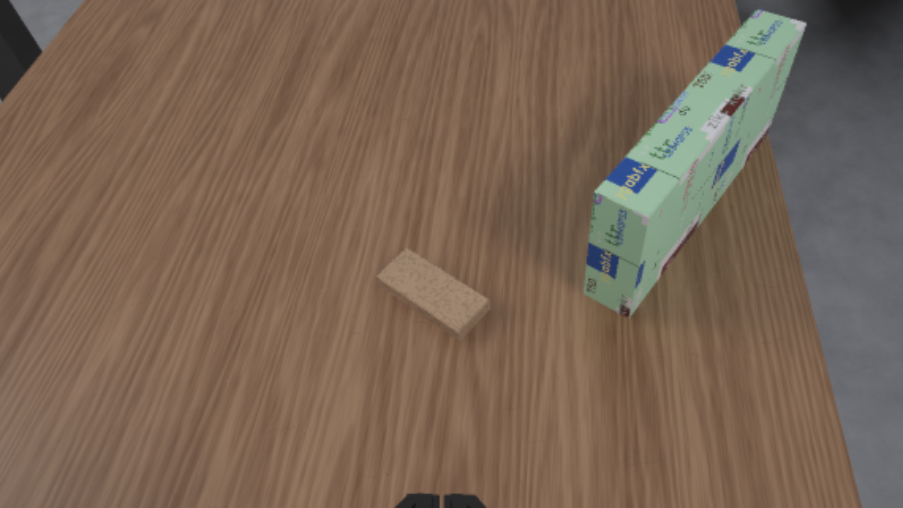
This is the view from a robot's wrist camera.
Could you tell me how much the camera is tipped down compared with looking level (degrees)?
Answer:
51
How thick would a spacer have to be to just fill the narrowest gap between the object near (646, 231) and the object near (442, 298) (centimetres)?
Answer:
4.6
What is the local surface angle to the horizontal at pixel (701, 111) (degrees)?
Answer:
0
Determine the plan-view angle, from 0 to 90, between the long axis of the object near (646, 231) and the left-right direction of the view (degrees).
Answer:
51
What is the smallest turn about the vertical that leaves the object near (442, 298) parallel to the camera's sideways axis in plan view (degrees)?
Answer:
40
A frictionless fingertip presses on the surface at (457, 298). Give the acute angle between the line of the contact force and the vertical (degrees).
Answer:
0
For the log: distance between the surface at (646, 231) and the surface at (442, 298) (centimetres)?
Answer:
10.5
